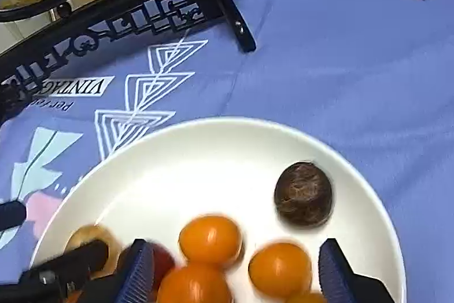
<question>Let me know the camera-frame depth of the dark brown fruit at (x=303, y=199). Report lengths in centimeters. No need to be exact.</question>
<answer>22 centimeters</answer>
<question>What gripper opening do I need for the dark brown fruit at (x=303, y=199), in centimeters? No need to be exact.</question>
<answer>4 centimeters</answer>
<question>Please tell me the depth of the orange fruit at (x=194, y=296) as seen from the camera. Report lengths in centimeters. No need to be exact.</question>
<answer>18 centimeters</answer>
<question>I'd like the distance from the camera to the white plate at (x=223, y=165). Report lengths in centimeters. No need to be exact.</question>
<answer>27 centimeters</answer>
